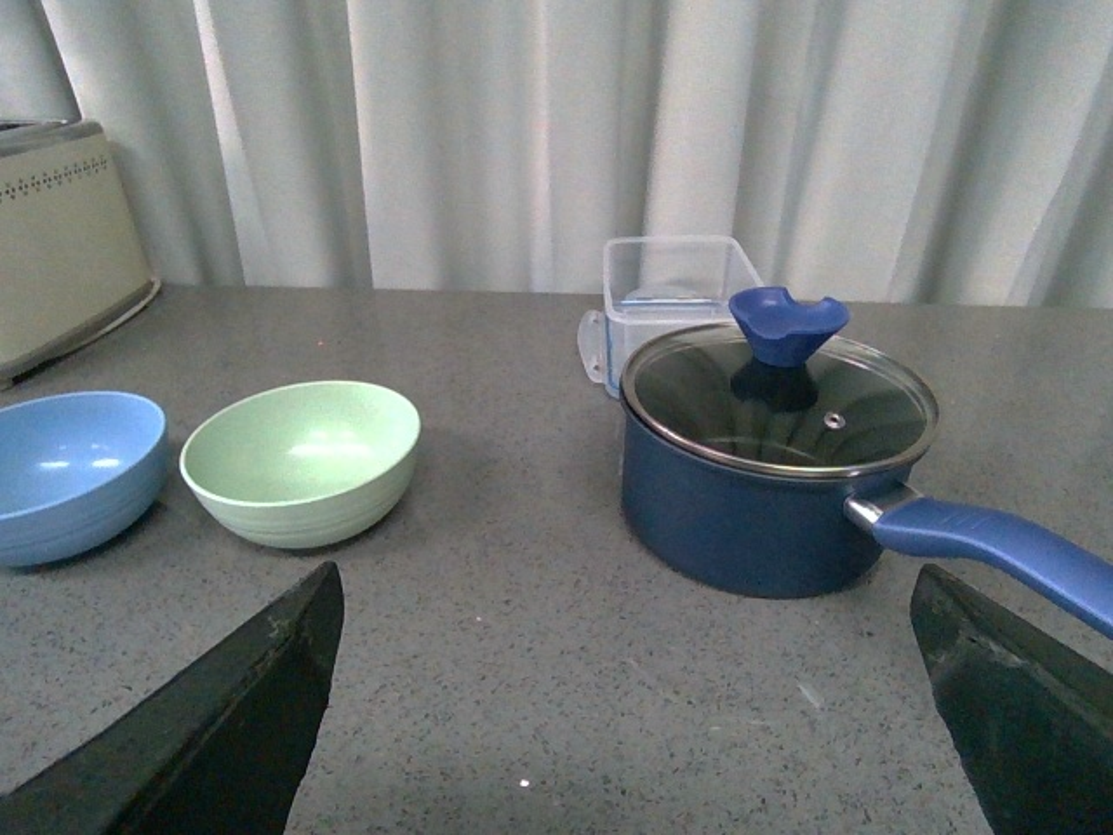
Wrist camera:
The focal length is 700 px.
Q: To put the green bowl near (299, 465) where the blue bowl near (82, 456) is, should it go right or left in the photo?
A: left
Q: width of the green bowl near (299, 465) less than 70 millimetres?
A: nope
